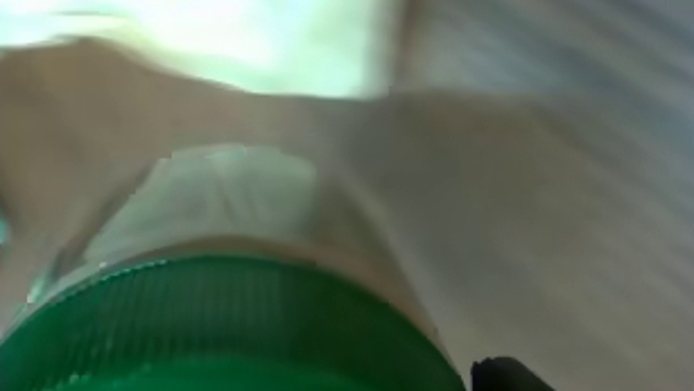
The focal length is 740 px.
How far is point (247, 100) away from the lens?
266mm

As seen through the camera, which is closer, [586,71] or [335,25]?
[335,25]

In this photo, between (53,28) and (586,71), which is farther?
(53,28)

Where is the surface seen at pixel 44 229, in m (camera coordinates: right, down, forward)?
(-0.128, 0.015, 0.297)

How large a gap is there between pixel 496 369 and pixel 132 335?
47 mm

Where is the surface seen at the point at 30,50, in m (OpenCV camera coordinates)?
(-0.132, -0.060, 0.287)

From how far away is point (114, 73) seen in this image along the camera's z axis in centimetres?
27.8

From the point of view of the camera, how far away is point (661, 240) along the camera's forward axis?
0.786 ft

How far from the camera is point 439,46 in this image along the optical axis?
9.69 inches

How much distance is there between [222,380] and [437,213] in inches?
7.67

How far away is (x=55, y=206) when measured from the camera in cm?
29.4

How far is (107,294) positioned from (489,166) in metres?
0.188

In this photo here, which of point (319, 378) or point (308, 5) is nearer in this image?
point (319, 378)

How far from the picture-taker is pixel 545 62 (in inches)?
9.42

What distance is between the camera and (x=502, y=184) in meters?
0.248

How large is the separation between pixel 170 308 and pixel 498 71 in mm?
191

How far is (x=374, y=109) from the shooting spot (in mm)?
255

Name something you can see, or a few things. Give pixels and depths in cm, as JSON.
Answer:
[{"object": "green cap", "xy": [229, 380], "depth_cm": 6.5}]
